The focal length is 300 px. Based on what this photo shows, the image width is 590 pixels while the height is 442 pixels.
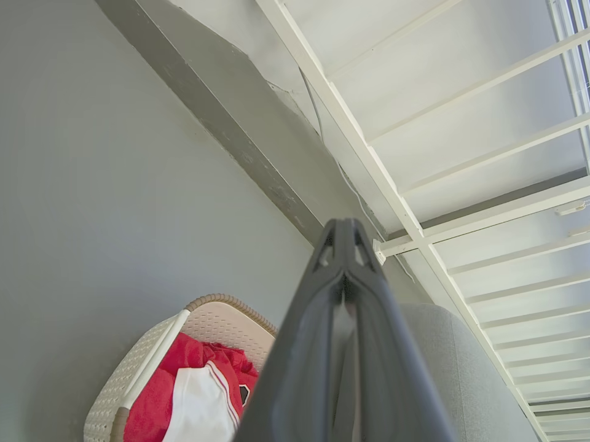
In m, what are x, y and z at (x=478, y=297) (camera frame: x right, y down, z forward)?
(0.702, 0.296, 1.084)

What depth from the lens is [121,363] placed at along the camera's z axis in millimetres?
413

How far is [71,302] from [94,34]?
1.586ft

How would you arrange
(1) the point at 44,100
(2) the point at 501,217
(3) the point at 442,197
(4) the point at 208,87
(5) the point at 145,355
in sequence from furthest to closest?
1. (3) the point at 442,197
2. (2) the point at 501,217
3. (4) the point at 208,87
4. (1) the point at 44,100
5. (5) the point at 145,355

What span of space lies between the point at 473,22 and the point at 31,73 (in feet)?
3.147

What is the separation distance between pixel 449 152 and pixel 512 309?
0.680m

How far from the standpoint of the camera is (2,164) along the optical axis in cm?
40.8

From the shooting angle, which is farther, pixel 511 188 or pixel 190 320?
pixel 511 188

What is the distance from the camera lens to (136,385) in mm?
311

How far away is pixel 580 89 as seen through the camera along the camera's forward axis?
64.7 cm

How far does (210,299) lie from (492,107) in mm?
956

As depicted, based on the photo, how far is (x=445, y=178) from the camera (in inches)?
30.88

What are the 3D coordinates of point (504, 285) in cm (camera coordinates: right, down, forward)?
(78.4, 24.5, 104.2)

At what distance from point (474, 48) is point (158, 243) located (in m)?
0.925

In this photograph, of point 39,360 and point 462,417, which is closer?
point 39,360

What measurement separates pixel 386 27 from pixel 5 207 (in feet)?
2.895

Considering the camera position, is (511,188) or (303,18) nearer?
(303,18)

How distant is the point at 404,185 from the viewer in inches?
43.50

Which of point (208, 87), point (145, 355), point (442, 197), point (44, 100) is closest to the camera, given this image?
point (145, 355)

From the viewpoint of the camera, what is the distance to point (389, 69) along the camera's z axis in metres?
0.859

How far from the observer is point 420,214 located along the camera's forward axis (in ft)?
3.682

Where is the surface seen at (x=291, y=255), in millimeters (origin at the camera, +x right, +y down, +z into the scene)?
(-10, 90, 795)

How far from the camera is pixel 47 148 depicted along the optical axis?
45.5cm
